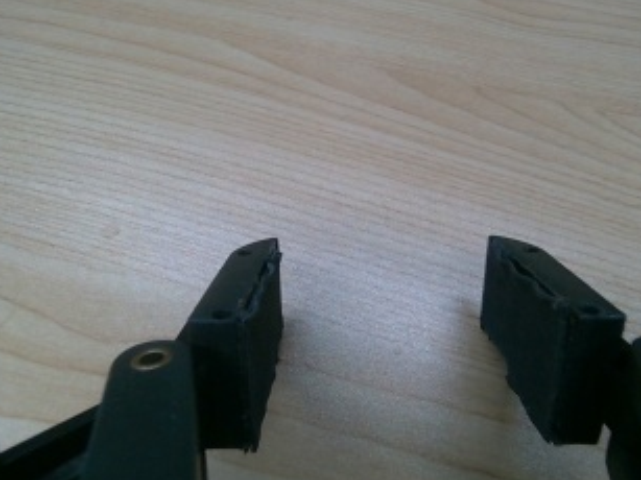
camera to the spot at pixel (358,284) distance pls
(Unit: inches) 4.5in from the camera.
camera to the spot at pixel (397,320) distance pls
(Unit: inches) 4.3in from the camera.
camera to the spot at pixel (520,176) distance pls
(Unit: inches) 5.2in from the camera.
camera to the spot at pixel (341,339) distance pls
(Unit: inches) 4.3in from the camera.
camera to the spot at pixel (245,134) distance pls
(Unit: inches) 5.7in from the camera.
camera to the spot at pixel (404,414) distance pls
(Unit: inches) 3.9in from the camera.
